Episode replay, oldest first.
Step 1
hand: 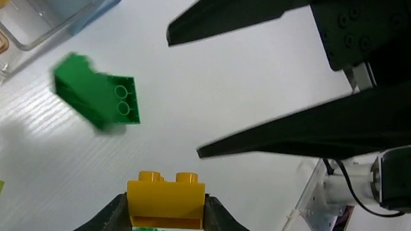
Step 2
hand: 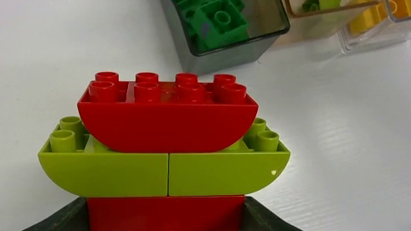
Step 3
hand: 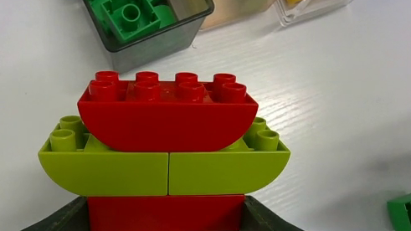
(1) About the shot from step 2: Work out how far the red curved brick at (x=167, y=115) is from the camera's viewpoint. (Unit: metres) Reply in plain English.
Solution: I'd estimate 0.111m.
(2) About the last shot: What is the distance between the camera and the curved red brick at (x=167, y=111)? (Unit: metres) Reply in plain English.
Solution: It's 0.111m away.
